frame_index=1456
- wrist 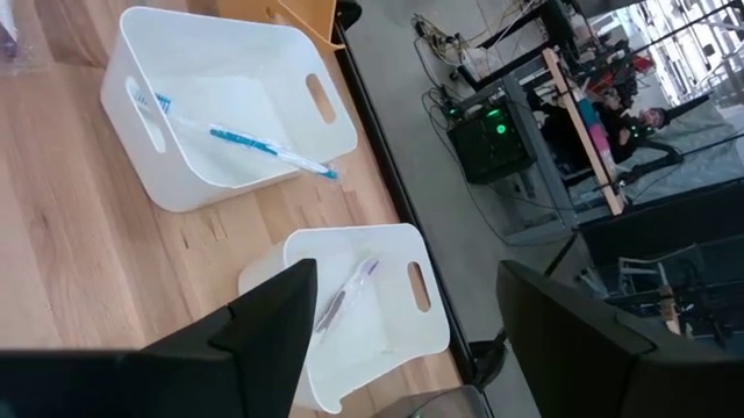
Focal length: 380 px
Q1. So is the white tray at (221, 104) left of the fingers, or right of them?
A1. left

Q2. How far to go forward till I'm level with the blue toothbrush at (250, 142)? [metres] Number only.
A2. 0.246

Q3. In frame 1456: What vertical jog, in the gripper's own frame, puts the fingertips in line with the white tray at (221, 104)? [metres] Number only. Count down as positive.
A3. -0.023

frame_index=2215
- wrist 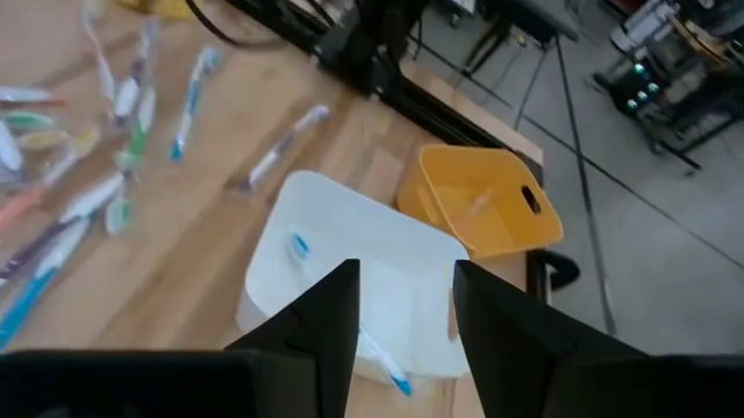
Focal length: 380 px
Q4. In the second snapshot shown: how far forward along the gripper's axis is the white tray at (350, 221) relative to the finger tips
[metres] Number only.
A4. 0.258

